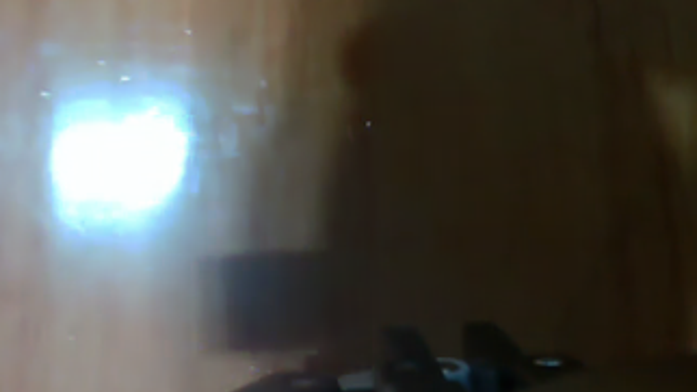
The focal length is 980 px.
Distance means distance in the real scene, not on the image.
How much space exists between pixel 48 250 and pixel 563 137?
0.158 m

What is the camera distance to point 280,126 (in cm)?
29.1

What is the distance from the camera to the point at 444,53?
0.973ft

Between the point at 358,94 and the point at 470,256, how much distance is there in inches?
2.35

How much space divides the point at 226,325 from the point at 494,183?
92 mm

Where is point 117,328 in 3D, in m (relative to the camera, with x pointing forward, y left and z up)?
(0.289, 0.068, -0.039)

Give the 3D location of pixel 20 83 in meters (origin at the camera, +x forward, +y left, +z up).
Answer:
(0.280, 0.096, 0.033)

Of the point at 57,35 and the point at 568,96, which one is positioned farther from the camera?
the point at 568,96

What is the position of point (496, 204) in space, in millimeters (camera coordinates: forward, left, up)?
(302, -45, -2)

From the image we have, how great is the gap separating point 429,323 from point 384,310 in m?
0.014

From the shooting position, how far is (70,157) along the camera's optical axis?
0.283m

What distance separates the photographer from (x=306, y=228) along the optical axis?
0.294 m

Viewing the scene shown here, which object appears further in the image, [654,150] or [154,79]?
[654,150]

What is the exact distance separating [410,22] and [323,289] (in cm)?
8.4

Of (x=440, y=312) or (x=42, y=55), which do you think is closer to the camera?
(x=42, y=55)

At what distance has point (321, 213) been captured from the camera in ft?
0.967

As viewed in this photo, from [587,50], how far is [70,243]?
16.6 centimetres

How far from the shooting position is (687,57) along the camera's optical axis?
1.006 feet

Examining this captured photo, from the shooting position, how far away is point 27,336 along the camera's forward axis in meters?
0.285

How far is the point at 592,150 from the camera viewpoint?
305 millimetres

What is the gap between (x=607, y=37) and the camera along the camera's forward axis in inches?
11.93
